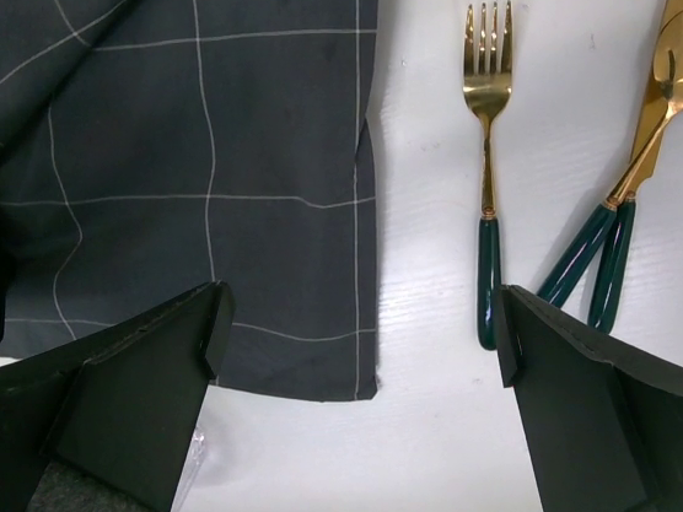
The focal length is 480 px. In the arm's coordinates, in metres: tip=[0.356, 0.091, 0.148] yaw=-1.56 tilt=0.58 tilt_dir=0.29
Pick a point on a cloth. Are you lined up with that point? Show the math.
Cloth: pixel (198, 154)
Going straight down, the gripper lands at: (412, 196)
Offset right in the picture ≈ -0.122 m
Offset up in the picture ≈ 0.021 m
Picture right, in the arm's axes = (cos(yaw), sin(yaw)) = (cos(-1.56), sin(-1.56)) = (0.011, -1.000)
Picture up, in the arm's axes = (-sin(yaw), cos(yaw)) = (1.000, 0.011)
Move = offset right * picture right + offset up * picture up = -0.122 * (0.011, -1.000) + 0.021 * (1.000, 0.011) = (0.020, 0.122) m
Target = tip + move = (0.356, 0.091) + (0.020, 0.122) = (0.376, 0.213) m
Distance to move = sqrt(0.020^2 + 0.122^2) = 0.124 m
Lined up (within 0.02 m)? 0.124 >= 0.02, so no
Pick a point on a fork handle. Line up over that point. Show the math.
Fork handle: pixel (489, 279)
Going straight down, the gripper lands at: (412, 196)
Offset right in the picture ≈ 0.047 m
Offset up in the picture ≈ -0.047 m
Picture right, in the arm's axes = (cos(yaw), sin(yaw)) = (cos(-1.56), sin(-1.56)) = (0.011, -1.000)
Picture up, in the arm's axes = (-sin(yaw), cos(yaw)) = (1.000, 0.011)
Move = offset right * picture right + offset up * picture up = 0.047 * (0.011, -1.000) + (-0.047) * (1.000, 0.011) = (-0.046, -0.048) m
Target = tip + move = (0.356, 0.091) + (-0.046, -0.048) = (0.310, 0.043) m
Distance to move = sqrt((-0.046)^2 + (-0.048)^2) = 0.066 m
Already lined up (within 0.02 m)? 0.066 >= 0.02, so no
